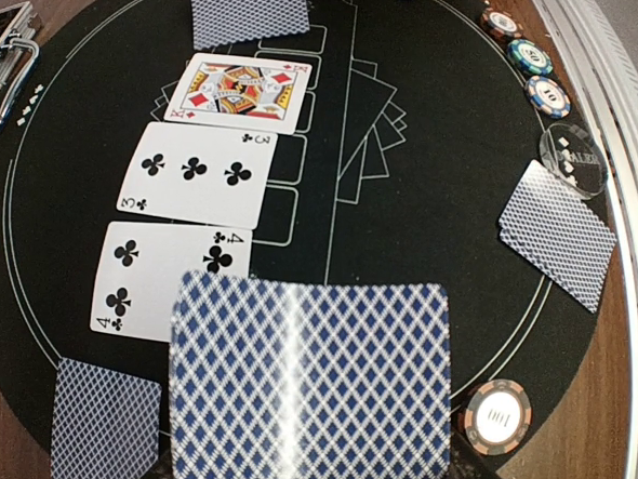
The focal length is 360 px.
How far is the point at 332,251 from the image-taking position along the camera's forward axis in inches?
7.28

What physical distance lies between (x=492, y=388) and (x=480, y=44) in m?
0.25

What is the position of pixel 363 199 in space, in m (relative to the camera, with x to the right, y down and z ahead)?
(0.024, -0.022, 0.196)

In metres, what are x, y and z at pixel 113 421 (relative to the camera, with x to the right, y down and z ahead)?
(-0.104, 0.091, 0.148)

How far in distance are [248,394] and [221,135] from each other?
17.2 centimetres

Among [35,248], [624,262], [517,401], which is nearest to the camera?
[517,401]

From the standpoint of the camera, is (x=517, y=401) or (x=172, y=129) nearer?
(x=517, y=401)

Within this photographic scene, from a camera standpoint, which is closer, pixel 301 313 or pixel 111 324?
pixel 301 313

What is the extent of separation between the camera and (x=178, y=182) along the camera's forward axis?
0.19m

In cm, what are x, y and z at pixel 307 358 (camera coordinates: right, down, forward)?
(-0.2, 2.4, 7.0)

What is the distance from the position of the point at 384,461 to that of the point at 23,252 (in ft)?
0.75

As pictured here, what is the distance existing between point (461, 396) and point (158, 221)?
0.18m

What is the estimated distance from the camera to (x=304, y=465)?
0.203 ft

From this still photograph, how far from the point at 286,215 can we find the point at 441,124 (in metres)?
0.12

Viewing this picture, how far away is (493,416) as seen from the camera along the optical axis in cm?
15.1

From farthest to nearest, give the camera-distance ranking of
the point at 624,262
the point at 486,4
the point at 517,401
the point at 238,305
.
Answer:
the point at 486,4 → the point at 624,262 → the point at 517,401 → the point at 238,305

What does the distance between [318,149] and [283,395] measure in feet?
0.53

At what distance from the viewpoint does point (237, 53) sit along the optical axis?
22.9 cm

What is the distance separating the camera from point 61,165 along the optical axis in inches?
7.65

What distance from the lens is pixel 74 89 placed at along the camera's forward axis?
0.22 metres

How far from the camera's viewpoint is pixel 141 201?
18.8 centimetres

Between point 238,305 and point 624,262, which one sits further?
point 624,262

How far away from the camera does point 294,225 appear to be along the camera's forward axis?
0.618ft
